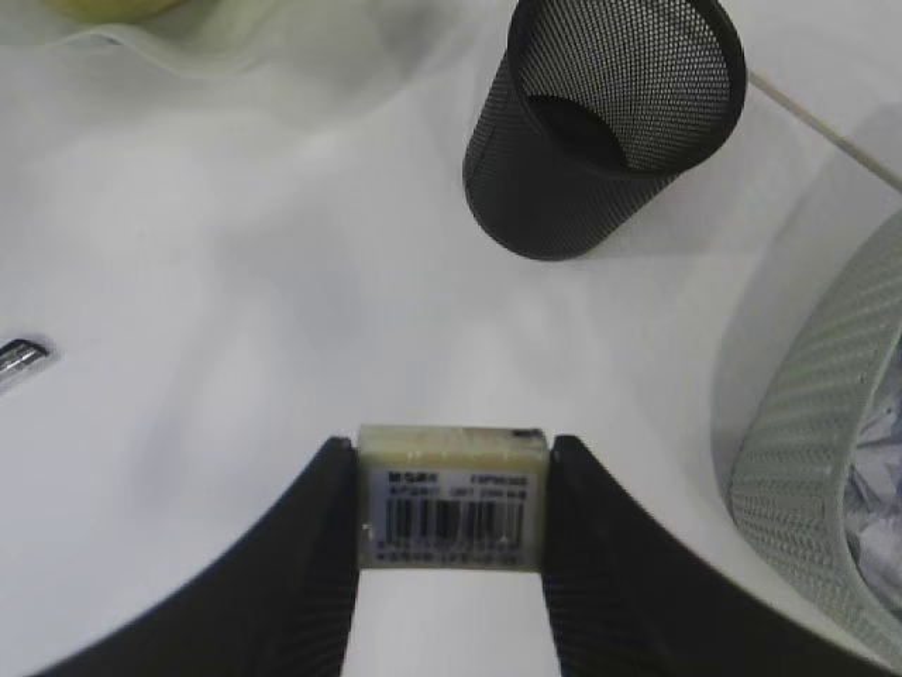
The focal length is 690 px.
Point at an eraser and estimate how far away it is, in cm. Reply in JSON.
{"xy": [451, 499], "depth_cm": 11.2}
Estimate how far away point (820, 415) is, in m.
0.25
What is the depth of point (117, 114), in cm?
30.9
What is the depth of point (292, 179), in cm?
31.4
